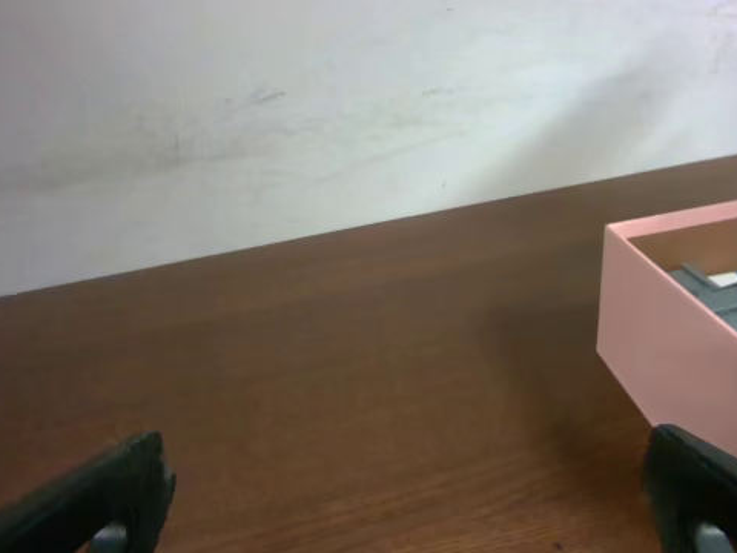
Guess how far the point at (419,94) is from the lens.
Answer:
55.7 cm.
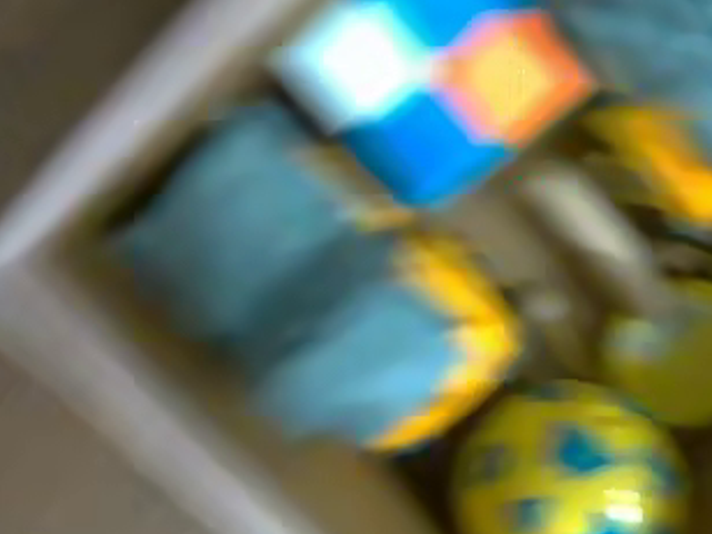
Guess how far the point at (359,162) is from the lens.
Answer:
19.2 cm.
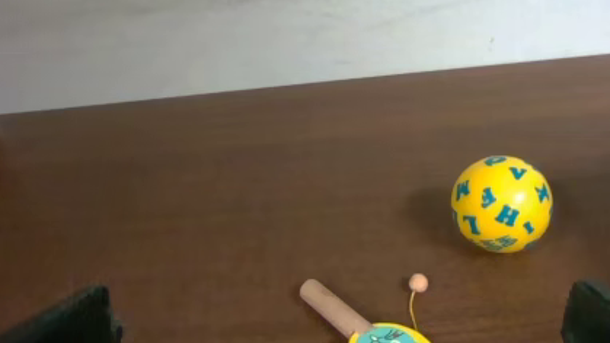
Guess how far the point at (536,26) is from the lens.
Answer:
54.5 cm.
